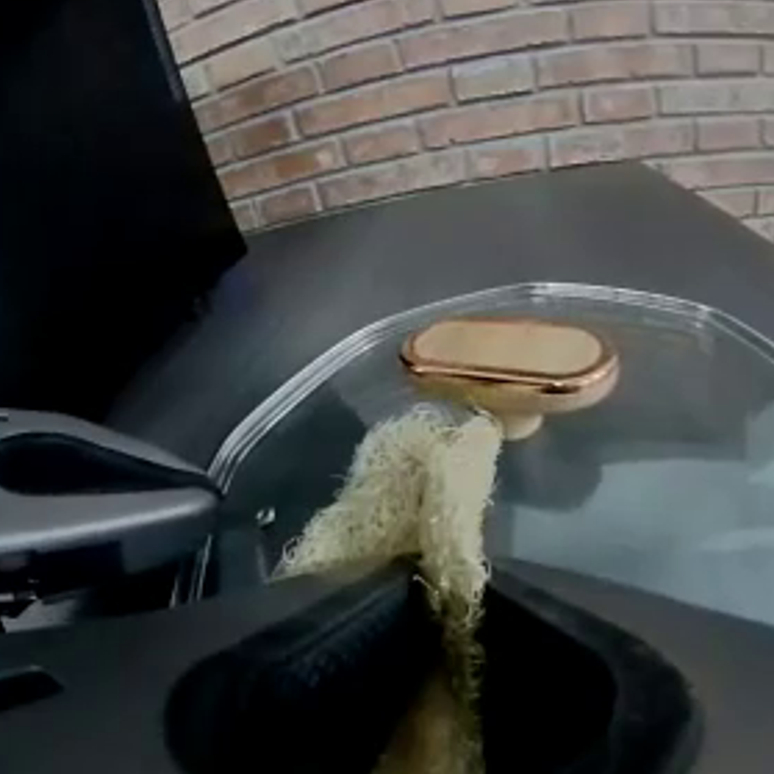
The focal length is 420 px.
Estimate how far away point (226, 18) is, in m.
0.494
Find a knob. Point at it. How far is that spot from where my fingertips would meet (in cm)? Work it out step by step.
Where the fingertips would meet: at (424, 540), depth ≈ 10.7 cm
Knob: at (509, 364), depth ≈ 13.0 cm
Ahead = object depth - fingertip depth = 13.0 - 10.7 = 2.3 cm
Right of the fingertips ≈ 2.5 cm
Down from the fingertips ≈ -4.6 cm
Distance = √(ahead² + right² + down²) = √(2.3² + 2.5² + (-4.6)²) = 5.7 cm
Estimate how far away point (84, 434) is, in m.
0.140
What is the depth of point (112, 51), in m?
0.275
